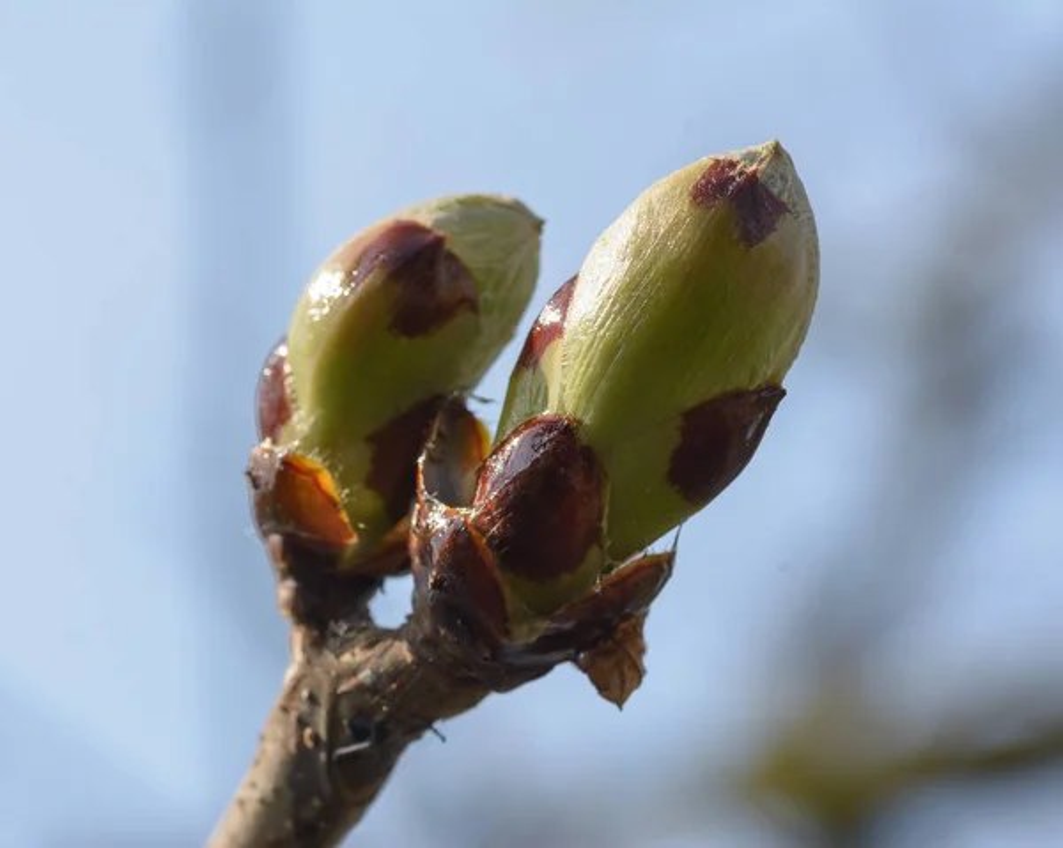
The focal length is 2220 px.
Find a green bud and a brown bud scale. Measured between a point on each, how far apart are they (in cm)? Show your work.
Green bud: at (679, 337), depth: about 10.4 cm
Brown bud scale: at (541, 500), depth: about 10.7 cm
Offset in the image plane: about 1.0 cm
Depth offset = 10.7 - 10.4 = 0.3 cm
Distance = sqrt(offset in the image plane^2 + depth offset^2) = sqrt(1.0^2 + 0.3^2) = 1.0 cm
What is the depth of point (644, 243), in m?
0.10
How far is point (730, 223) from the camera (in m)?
0.10
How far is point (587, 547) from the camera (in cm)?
10.7
